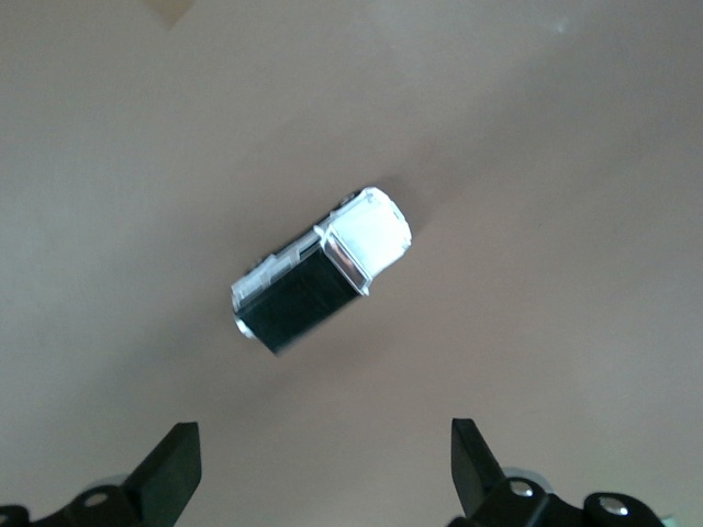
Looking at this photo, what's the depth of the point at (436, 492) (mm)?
407 millimeters

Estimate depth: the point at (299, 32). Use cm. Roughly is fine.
26 centimeters

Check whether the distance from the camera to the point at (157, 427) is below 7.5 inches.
No

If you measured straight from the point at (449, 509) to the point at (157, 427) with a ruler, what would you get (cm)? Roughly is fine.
29 centimeters

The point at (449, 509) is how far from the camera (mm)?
418 millimeters

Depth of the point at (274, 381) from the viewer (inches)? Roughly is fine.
14 inches

